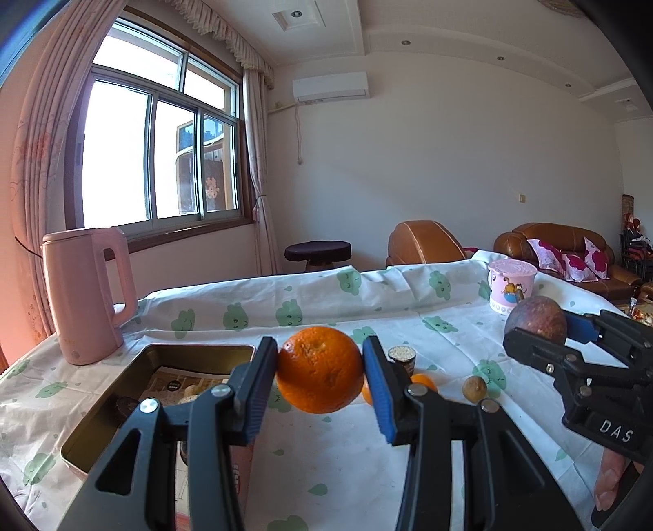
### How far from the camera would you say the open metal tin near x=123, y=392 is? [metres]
Its depth is about 0.181 meters.

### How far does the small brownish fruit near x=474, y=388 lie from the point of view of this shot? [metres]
It's 0.191 meters away.

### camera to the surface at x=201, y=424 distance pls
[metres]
0.059 meters, roughly.

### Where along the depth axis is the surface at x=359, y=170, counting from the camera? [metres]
The surface at x=359, y=170 sits about 2.322 meters away.

